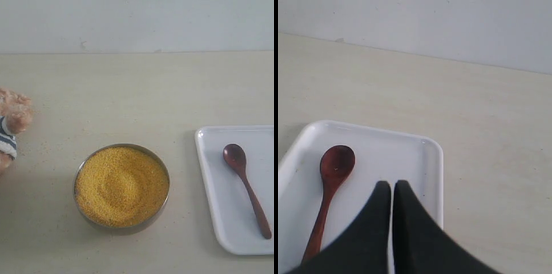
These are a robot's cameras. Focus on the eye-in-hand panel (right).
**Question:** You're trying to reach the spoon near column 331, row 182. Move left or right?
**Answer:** left

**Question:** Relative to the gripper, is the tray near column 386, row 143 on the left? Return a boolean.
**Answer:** True

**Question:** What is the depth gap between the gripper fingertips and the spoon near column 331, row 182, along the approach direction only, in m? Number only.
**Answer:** 0.182

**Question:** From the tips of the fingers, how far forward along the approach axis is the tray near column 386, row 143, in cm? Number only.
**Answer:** 26.5

